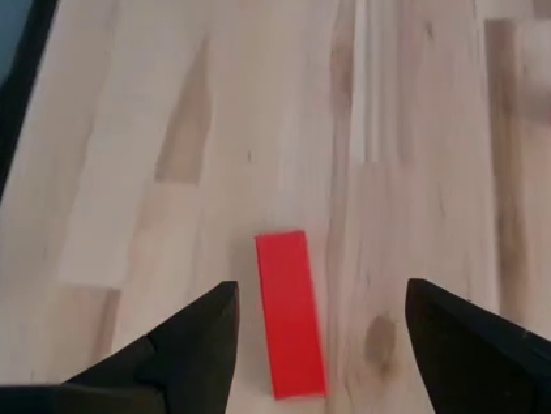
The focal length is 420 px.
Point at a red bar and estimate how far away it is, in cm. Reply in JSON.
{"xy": [290, 312], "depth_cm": 23.1}
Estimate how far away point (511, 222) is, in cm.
24.7
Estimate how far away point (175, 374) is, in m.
0.063
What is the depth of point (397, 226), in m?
0.251
